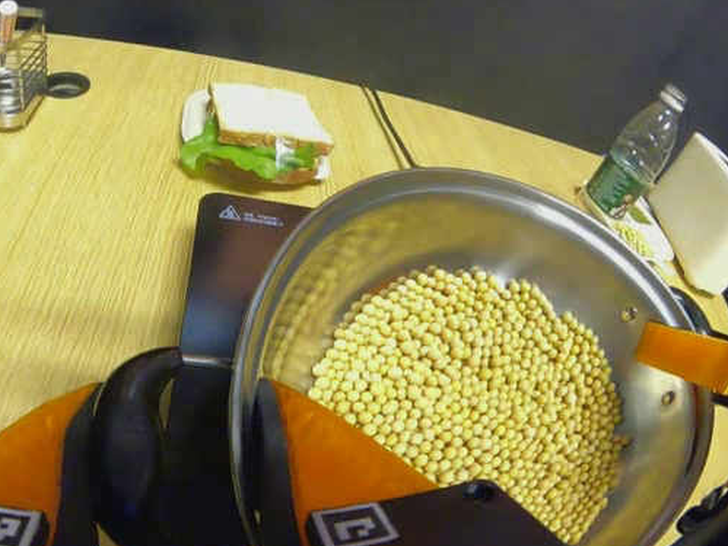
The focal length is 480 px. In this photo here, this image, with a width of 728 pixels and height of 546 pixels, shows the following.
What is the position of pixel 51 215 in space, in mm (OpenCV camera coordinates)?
(-222, -42, 278)

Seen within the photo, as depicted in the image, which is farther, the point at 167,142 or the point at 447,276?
the point at 167,142

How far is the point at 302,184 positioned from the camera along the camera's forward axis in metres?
0.412

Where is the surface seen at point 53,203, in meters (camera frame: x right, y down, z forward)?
(-0.227, -0.054, 0.285)

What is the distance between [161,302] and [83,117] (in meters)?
0.247

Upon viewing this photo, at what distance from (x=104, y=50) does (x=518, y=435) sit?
0.614 metres

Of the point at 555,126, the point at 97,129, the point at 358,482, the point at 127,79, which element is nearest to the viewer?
the point at 358,482

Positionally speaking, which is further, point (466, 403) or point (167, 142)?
point (167, 142)

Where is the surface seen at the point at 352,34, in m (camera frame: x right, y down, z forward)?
(0.008, -0.339, 0.533)

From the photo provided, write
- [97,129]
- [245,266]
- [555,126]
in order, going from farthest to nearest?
[555,126]
[97,129]
[245,266]

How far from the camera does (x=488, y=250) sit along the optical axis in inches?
8.75

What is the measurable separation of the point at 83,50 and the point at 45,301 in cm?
42.1

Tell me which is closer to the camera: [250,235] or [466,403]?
[466,403]

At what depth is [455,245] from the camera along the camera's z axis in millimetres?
216

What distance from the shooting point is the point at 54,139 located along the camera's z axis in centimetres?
32.7

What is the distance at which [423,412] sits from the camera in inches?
6.65

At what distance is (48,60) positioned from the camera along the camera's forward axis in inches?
15.80

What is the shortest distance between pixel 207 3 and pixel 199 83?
0.427 feet

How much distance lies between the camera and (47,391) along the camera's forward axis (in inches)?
8.10

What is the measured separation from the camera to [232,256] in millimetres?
271

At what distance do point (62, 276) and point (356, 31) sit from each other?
0.492 metres

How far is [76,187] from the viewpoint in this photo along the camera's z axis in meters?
0.306

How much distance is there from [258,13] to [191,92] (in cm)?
16.0
